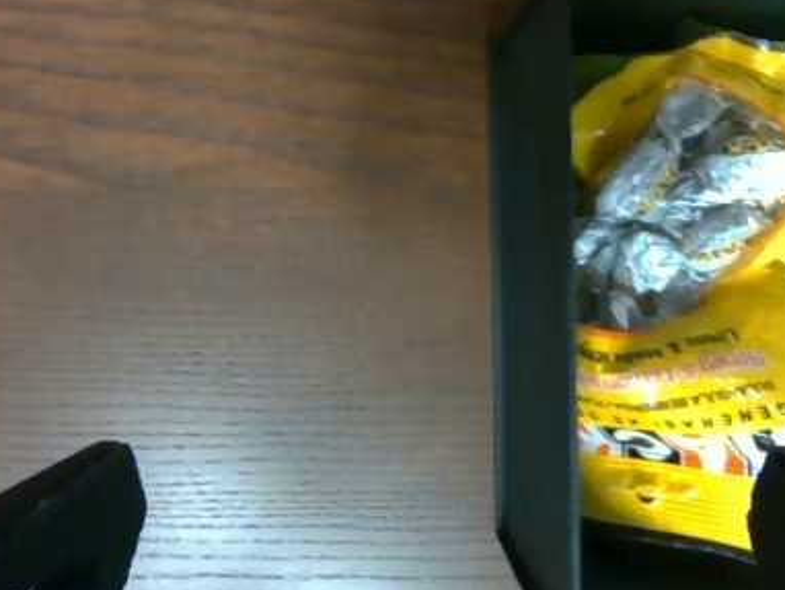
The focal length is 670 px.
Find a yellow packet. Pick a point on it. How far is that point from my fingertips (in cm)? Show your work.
Where the fingertips would meet: at (435, 482), depth ≈ 9.5 cm
Yellow packet: at (707, 389), depth ≈ 17.9 cm
Ahead = object depth − fingertip depth = 17.9 − 9.5 = 8.4 cm
Right of the fingertips ≈ 7.3 cm
Down from the fingertips ≈ 0.5 cm
Distance = √(ahead² + right² + down²) = √(8.4² + 7.3² + 0.5²) = 11.1 cm
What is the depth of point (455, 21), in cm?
24.6
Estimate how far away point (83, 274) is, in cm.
23.1
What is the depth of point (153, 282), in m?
0.234
